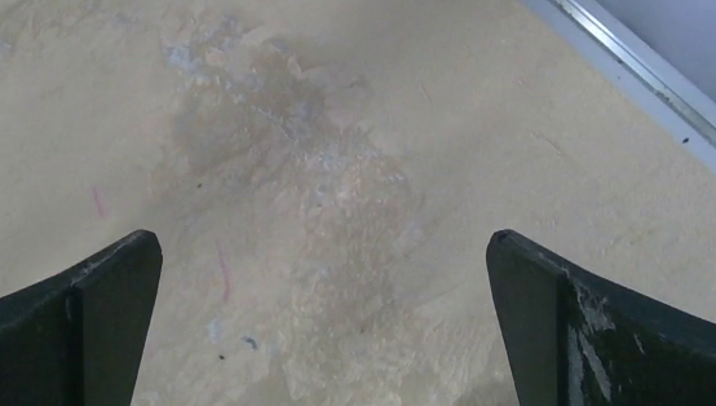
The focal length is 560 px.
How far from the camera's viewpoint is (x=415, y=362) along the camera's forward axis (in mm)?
236

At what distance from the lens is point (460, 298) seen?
0.243 m

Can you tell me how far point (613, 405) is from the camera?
89 millimetres

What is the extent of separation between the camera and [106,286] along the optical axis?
0.358 feet

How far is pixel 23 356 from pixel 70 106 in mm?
237

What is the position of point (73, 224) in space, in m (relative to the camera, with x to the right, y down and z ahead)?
(-0.136, 0.010, 0.261)

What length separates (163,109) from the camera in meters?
0.278

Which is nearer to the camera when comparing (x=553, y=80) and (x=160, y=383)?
(x=160, y=383)

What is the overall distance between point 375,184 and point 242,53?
3.92 inches

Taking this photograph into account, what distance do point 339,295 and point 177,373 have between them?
7.7cm

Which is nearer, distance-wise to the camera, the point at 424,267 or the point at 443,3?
the point at 424,267

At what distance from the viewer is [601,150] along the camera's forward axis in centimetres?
26.0

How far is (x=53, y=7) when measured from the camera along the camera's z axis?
30.1 cm

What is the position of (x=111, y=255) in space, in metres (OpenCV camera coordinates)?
(-0.053, 0.011, 0.118)

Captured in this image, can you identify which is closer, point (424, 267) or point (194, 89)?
point (424, 267)

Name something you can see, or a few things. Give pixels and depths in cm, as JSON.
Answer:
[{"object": "metal rail", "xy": [676, 98], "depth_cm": 28.2}]

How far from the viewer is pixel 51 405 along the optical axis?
0.088 meters

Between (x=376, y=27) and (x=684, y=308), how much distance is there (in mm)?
189
